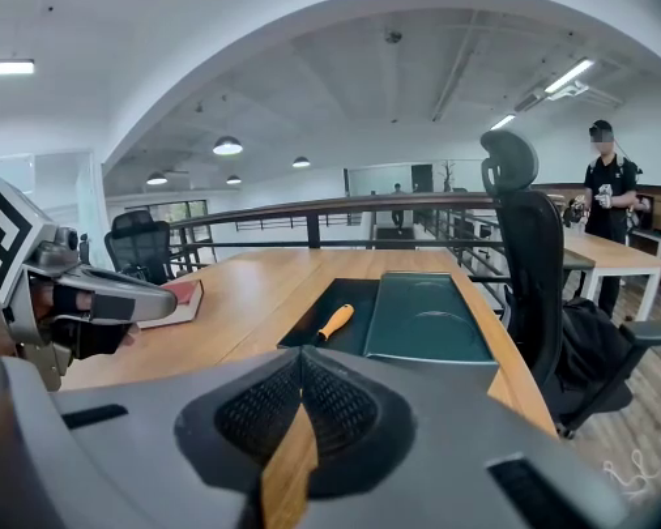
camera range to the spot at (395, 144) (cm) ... 440
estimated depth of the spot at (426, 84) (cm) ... 274
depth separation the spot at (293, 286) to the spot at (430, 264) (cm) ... 8
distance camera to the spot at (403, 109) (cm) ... 366
